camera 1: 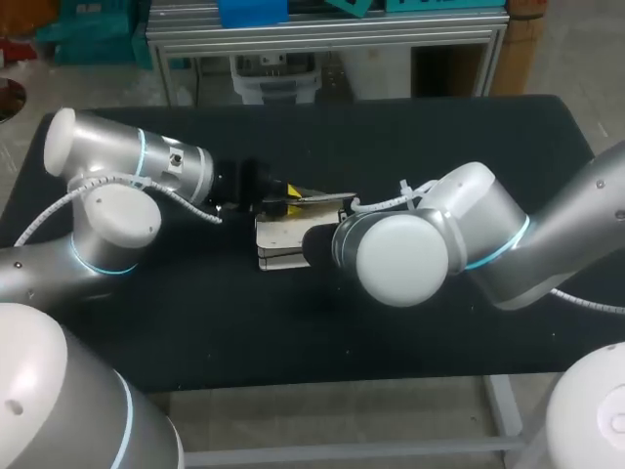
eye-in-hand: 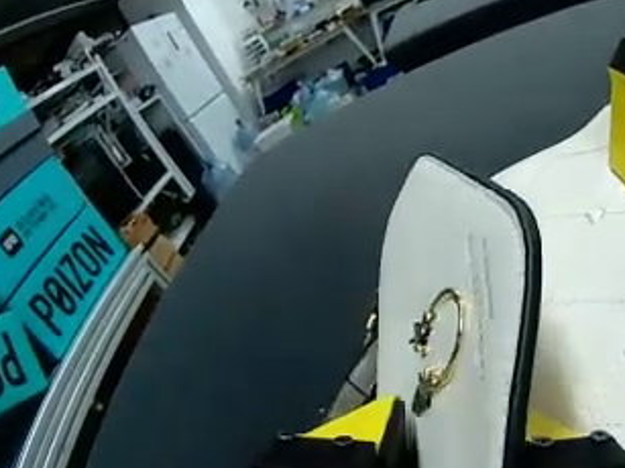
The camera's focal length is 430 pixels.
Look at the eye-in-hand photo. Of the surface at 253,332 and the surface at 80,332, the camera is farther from the surface at 80,332.
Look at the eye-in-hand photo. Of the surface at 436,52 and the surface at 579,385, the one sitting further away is the surface at 436,52.
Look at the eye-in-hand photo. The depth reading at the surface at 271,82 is 206 in.
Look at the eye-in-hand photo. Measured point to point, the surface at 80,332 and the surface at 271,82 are 193 in apart.
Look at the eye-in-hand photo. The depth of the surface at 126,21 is 199 in.
